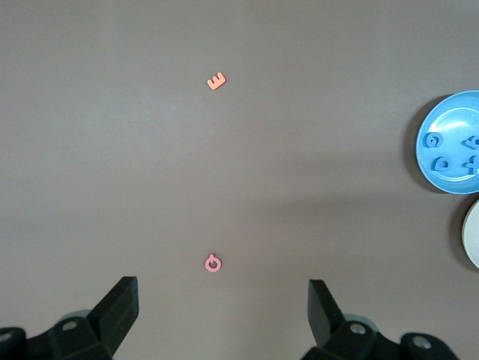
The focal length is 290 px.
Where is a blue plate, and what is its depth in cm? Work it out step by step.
Pixel: (447, 136)
Endpoints: (447, 97), (447, 192)
Size in the image = 192 - 97 = 95 px
True size ≈ 18.3 cm
Depth = focal length * true size / size in the image = 290 * 18.3 / 95 = 55.9 cm
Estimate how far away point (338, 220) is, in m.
0.603
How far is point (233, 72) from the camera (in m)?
0.558
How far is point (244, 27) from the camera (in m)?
0.546
